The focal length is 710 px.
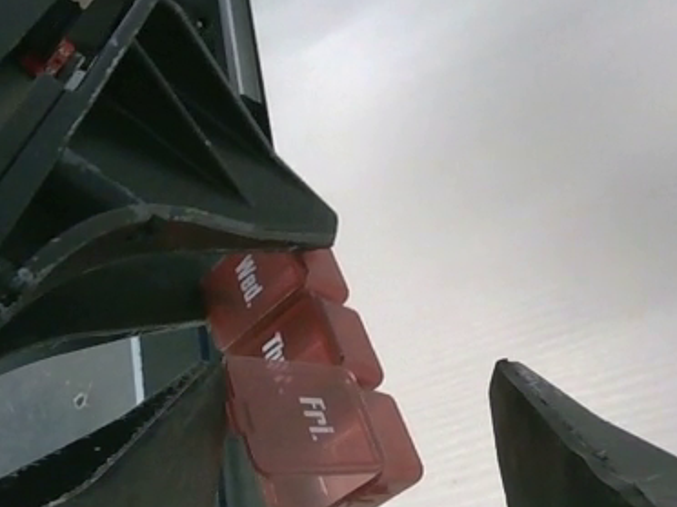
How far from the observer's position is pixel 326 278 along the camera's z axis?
20.3 cm

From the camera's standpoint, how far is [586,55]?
362mm

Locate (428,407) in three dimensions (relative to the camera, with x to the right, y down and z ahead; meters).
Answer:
(0.048, 0.082, 0.374)

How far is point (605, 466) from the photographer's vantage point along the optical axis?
8.6 cm

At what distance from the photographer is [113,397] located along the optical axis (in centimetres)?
51.1

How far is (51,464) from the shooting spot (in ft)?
0.305

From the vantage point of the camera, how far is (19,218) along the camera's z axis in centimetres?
11.8

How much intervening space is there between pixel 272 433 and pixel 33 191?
0.073 meters

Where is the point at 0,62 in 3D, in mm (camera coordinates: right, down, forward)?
(-62, -35, 135)

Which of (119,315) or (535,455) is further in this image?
(119,315)

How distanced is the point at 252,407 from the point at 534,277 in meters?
0.232

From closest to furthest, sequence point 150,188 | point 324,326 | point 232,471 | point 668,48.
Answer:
point 150,188 < point 324,326 < point 668,48 < point 232,471

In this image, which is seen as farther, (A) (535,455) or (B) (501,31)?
(B) (501,31)

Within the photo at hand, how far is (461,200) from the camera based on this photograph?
0.386m

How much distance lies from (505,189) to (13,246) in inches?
11.62

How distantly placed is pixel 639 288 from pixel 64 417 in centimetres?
42.2

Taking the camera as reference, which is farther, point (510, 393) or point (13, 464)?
point (13, 464)

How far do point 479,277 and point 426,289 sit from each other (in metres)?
0.032

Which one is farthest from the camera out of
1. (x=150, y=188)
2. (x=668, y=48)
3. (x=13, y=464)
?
(x=13, y=464)

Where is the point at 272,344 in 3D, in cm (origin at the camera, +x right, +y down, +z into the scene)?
(-1.8, 2.5, 19.8)

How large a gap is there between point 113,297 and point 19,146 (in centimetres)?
8.4

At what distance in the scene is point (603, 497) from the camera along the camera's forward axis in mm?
77

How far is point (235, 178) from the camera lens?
18.0 centimetres
